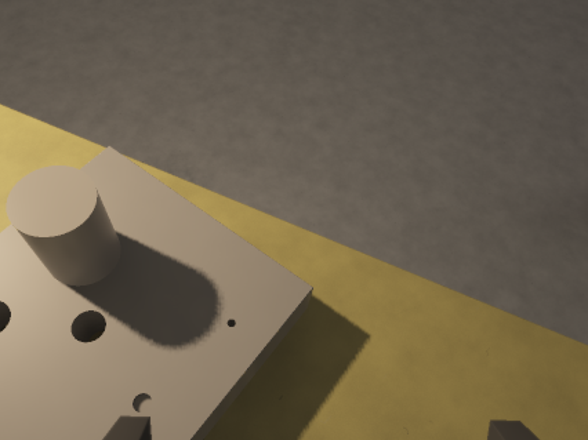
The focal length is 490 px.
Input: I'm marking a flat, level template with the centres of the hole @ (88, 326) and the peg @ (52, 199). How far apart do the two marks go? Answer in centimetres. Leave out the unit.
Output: 5.9
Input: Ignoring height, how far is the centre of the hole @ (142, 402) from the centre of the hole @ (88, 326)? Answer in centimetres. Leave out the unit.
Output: 6.7
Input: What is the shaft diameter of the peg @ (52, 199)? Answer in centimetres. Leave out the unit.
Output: 5.4
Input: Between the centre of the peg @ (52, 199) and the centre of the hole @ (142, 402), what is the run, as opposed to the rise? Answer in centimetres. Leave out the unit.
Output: 12.3
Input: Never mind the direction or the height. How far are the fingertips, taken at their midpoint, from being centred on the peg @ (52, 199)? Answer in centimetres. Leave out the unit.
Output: 21.5
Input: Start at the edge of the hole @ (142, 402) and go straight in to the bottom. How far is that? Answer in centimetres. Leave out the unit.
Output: 0.4
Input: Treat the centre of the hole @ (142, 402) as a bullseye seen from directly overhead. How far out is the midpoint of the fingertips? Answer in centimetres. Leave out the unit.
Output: 9.9
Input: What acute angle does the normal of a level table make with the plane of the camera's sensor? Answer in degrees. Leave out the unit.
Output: 57
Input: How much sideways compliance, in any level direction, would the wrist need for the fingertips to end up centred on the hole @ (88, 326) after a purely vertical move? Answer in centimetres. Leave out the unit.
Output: 16.5
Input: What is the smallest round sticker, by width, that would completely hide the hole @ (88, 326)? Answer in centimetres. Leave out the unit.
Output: 2.4
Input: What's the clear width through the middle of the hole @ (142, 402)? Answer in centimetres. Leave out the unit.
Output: 1.2
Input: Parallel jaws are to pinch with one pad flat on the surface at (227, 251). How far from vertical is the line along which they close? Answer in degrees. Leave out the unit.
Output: 0
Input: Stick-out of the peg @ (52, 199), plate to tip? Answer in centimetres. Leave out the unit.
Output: 6.9
